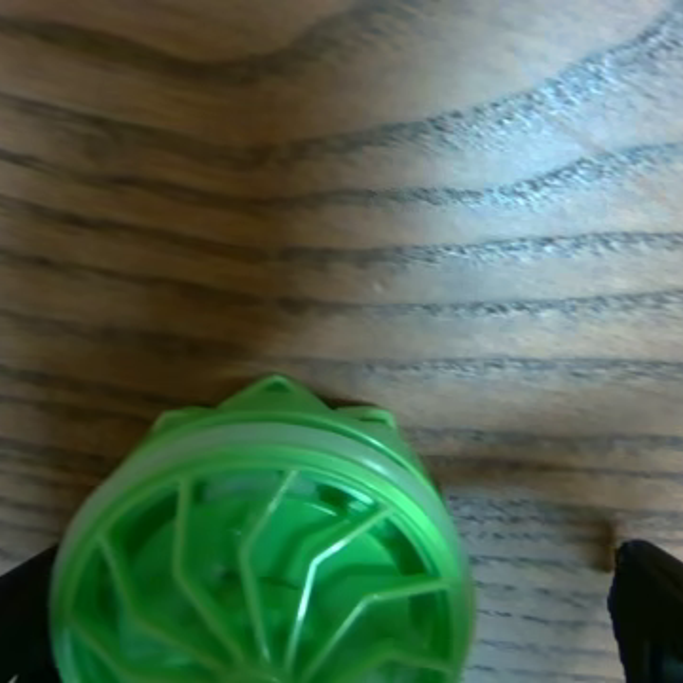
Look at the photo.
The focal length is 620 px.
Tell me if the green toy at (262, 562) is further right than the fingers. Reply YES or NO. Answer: NO
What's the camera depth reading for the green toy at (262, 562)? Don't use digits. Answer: seven centimetres
